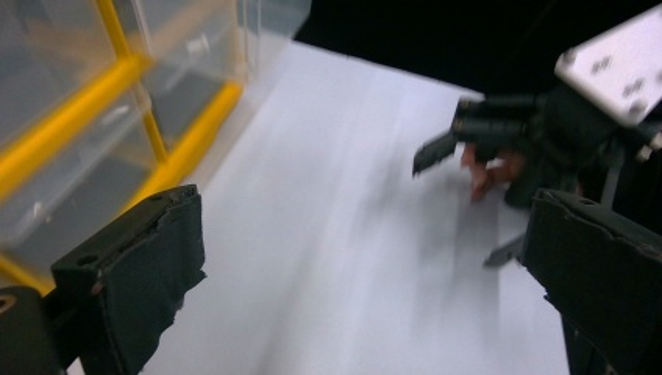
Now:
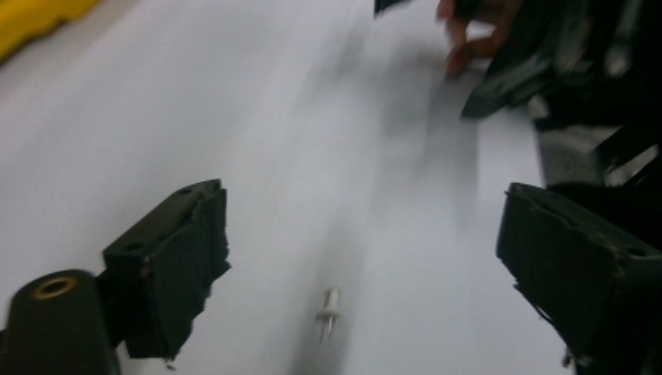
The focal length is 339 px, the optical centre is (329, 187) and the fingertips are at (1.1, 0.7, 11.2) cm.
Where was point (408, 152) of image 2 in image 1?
[440, 271]
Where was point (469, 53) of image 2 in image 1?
[489, 179]
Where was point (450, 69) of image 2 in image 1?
[474, 196]
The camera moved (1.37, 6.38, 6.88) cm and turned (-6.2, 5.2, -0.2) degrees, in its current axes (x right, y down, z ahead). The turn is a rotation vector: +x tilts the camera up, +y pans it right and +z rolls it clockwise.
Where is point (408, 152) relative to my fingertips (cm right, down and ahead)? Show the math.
Same point in image 1: (440, 271)
Lens distortion: small
Without the rotation = (440, 271) rotated by (6.2, -5.2, 0.2) degrees = (405, 232)
Disparity in y = 232 - 152 = 80 px
Pixels from centre = 232 - 187 = 45 px
Depth = (focal length · move down - pixels from centre · move ahead) / disparity = (339 · 6.38 - 45 · 6.88) / 80 = (2162.82 - 309.6) / 80 = 1853.22 / 80 = 23.2 cm
Right of the camera = (x - centre x) · depth / focal length = (408 - 329) · 23.2 / 339 = 5.4 cm
Down from the camera = (y - centre y) · depth / focal length = (152 - 187) · 23.2 / 339 = -2.4 cm
From the fingertips = (right, down, depth) - fingertips = (5.4, -2.4, 23.2) - (1.1, 0.7, 11.2) = (4.3, -3.1, 12.0) cm
Between the fingers? no
